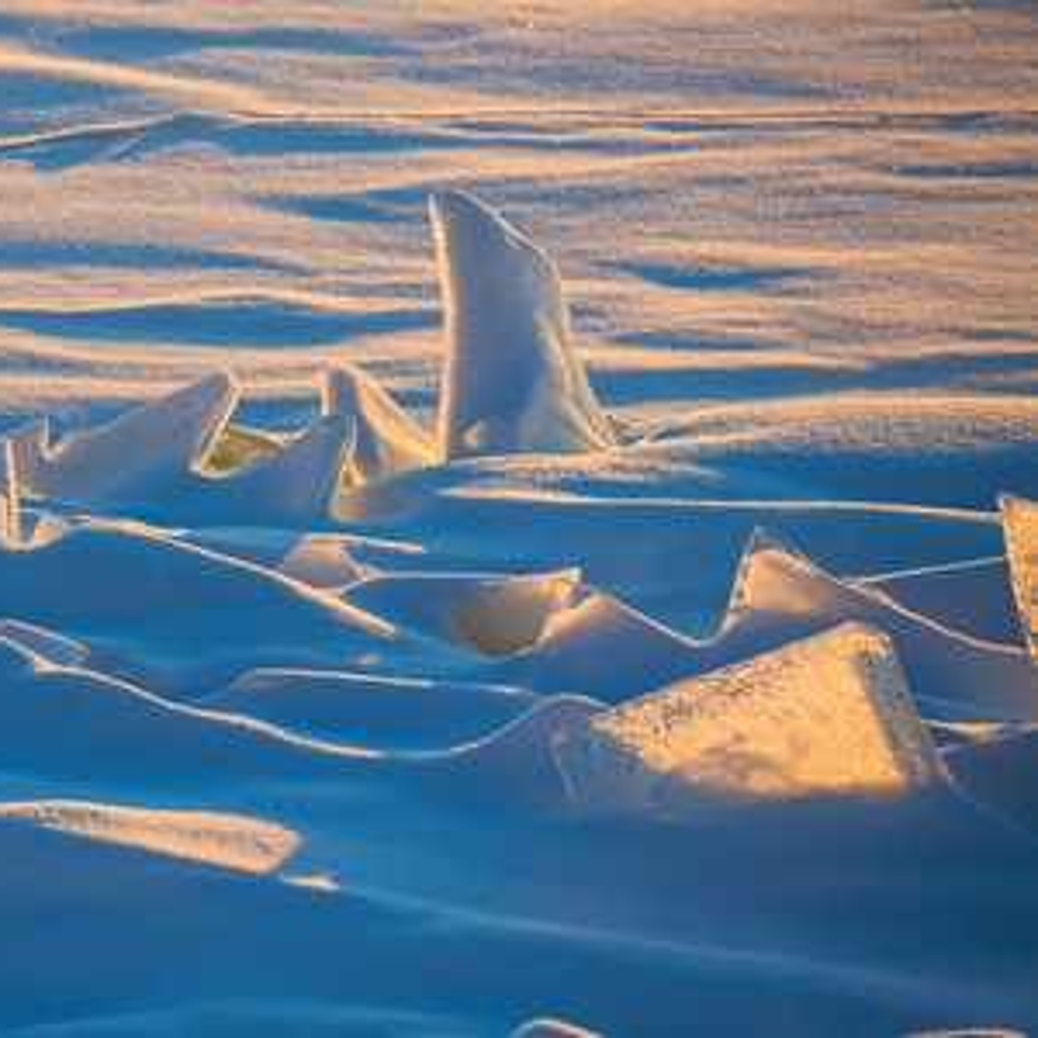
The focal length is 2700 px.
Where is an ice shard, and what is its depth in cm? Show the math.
Position in the image: (759, 731)
Edge pixels: (558, 762), (911, 707)
Apparent span = √((911 − 558)² + (762 − 707)²) = 357 px
True span ≈ 58.0 cm
Distance from the camera = focal length × true span ÷ apparent span = 2700 × 58.0 ÷ 357 = 438.7 cm
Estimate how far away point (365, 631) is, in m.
5.257
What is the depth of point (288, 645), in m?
5.208
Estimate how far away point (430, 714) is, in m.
4.922
